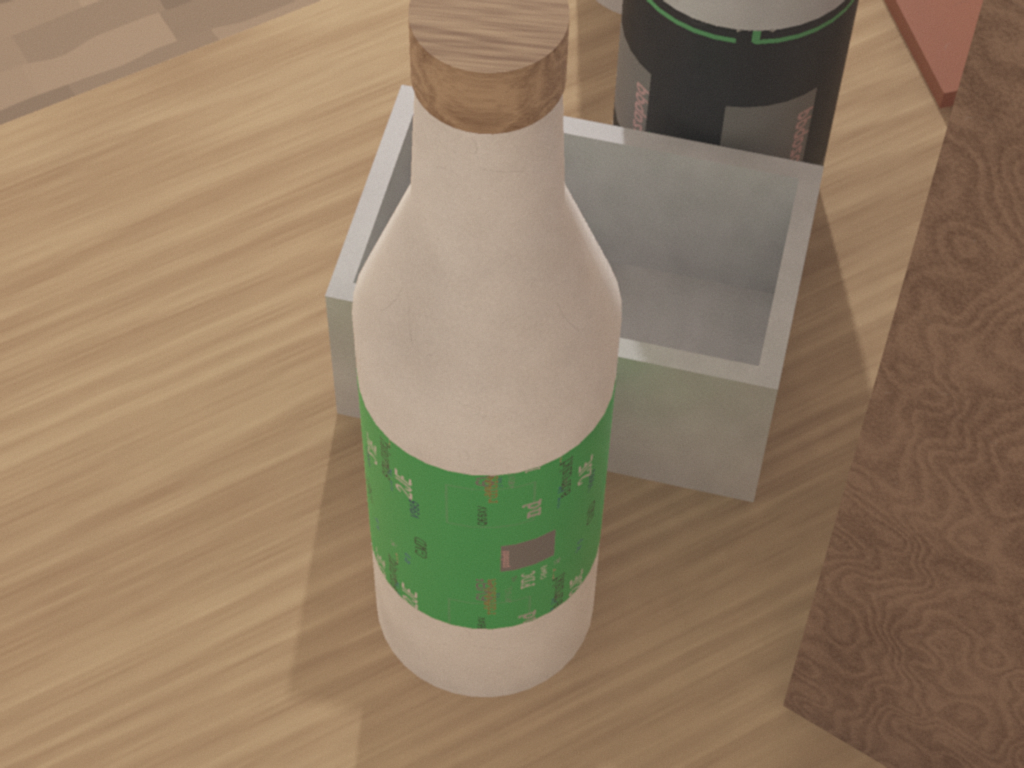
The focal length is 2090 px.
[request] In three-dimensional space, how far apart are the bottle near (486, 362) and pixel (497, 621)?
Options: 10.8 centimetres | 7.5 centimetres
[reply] 10.8 centimetres
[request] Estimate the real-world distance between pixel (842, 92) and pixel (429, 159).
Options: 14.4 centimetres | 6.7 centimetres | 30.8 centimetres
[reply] 30.8 centimetres
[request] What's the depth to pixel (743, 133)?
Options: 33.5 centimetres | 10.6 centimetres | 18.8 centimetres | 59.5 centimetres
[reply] 59.5 centimetres
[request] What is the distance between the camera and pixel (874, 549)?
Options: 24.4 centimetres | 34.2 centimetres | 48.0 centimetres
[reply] 48.0 centimetres
